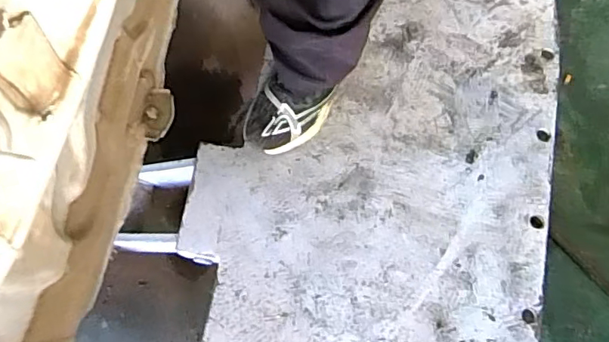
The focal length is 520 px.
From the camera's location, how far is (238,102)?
4.700 ft

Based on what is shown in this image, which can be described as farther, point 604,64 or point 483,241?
point 604,64

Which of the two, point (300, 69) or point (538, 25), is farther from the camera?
point (538, 25)

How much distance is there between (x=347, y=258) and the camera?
2.599 feet

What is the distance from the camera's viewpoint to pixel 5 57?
8.98 inches

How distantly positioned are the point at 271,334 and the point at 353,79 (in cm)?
43.5

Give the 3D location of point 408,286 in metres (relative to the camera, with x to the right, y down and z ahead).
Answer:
(0.158, 0.176, 0.776)

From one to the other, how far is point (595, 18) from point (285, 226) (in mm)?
1206

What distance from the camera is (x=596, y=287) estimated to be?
1268mm

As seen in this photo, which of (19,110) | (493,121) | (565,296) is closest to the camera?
(19,110)

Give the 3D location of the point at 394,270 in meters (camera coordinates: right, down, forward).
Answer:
(0.138, 0.153, 0.783)

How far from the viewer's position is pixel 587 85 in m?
1.46

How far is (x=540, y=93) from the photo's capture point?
86.0cm

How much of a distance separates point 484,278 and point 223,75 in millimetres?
930

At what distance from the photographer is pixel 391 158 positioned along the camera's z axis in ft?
2.75

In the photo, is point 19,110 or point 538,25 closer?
point 19,110

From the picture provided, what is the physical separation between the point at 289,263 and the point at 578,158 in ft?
3.31

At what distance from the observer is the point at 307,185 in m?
0.83

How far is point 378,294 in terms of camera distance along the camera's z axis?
773 mm

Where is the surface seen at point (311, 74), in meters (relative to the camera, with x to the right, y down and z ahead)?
(0.011, -0.140, 0.769)

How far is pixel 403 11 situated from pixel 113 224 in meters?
0.63

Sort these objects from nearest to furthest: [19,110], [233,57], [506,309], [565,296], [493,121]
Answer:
[19,110], [506,309], [493,121], [565,296], [233,57]

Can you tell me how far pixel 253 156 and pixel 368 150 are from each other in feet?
0.61
